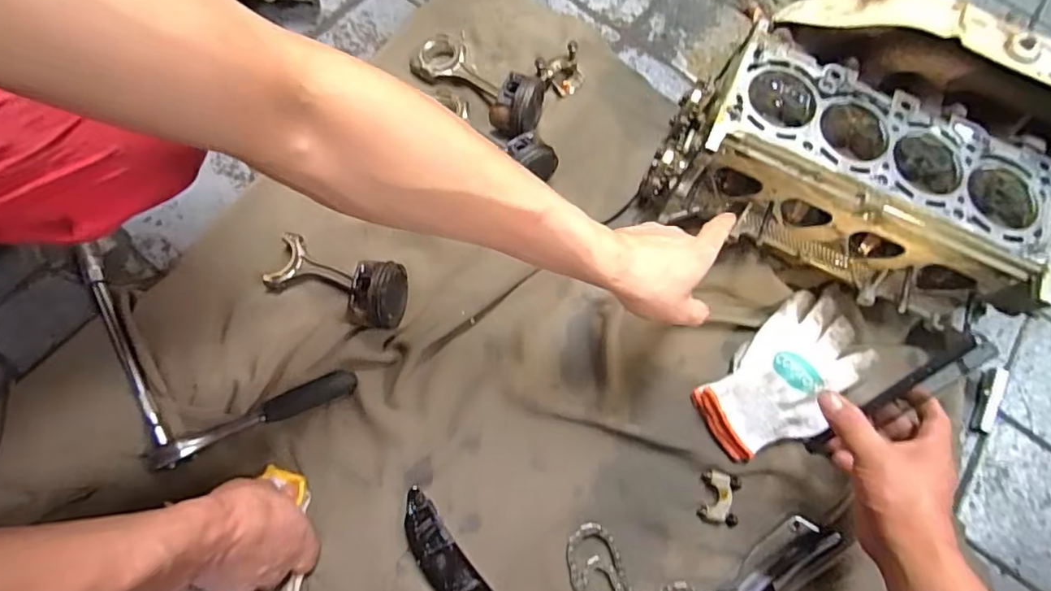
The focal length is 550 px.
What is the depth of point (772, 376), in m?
0.572
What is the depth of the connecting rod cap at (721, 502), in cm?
57.1
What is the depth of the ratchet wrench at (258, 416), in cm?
55.1
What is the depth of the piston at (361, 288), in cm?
58.2
